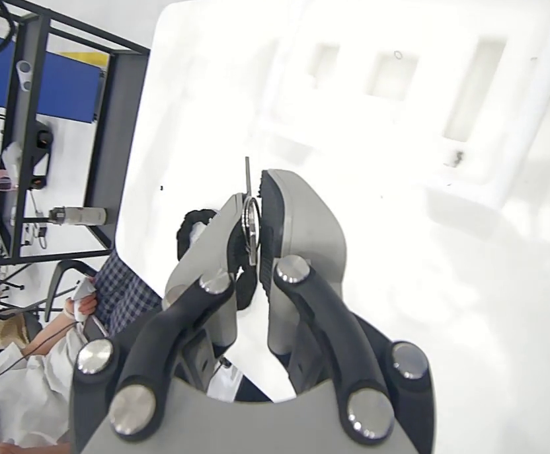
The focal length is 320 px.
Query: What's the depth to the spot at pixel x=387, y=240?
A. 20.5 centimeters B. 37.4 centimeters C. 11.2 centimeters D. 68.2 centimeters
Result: B. 37.4 centimeters
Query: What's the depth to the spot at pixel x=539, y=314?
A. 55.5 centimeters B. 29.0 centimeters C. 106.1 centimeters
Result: B. 29.0 centimeters
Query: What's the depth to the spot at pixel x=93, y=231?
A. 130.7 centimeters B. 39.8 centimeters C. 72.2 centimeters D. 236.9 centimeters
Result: A. 130.7 centimeters
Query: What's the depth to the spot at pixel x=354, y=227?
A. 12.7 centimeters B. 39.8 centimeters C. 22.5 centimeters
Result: B. 39.8 centimeters
